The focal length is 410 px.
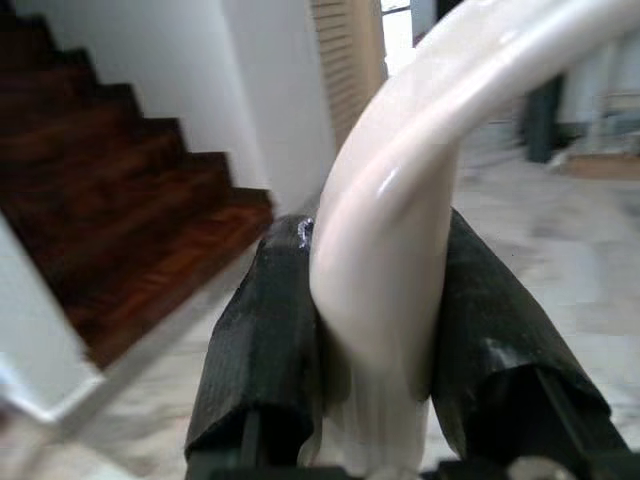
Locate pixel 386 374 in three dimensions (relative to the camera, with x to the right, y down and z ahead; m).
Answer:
(0.010, 0.023, 0.064)

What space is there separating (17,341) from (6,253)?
198mm

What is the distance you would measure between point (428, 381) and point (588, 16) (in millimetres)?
58

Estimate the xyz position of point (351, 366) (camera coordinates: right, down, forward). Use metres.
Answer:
(0.005, 0.021, 0.063)

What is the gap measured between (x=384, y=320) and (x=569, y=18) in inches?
1.85

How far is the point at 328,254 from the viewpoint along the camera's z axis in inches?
2.22

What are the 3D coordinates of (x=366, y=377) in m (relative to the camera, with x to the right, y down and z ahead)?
(0.007, 0.023, 0.064)

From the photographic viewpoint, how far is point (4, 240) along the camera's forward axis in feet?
2.839

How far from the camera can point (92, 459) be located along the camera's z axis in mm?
925

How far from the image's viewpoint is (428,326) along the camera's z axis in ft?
0.202

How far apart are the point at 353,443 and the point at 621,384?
105.9cm

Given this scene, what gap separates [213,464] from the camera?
62 mm

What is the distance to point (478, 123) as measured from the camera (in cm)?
6.1

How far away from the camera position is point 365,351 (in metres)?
0.061

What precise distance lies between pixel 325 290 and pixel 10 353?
3.625 ft

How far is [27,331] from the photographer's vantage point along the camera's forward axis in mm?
904

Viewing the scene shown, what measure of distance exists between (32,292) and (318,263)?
1.079 metres

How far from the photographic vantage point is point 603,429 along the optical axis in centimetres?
6.3
